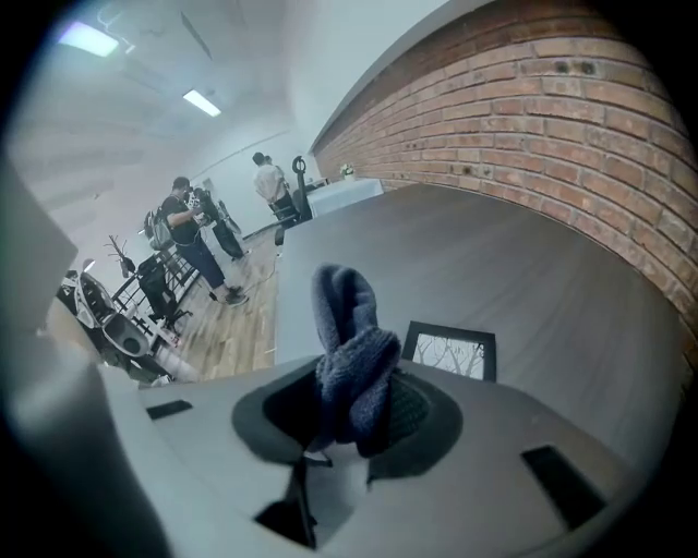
**Question:** Point to any cloth, then give the depth in meters.
**Answer:** [351, 365], 0.08 m

**Question:** What is the depth value of point [221, 180]? [meters]
**Answer:** 3.07

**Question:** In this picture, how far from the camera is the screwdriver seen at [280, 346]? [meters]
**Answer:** No screwdriver in view.

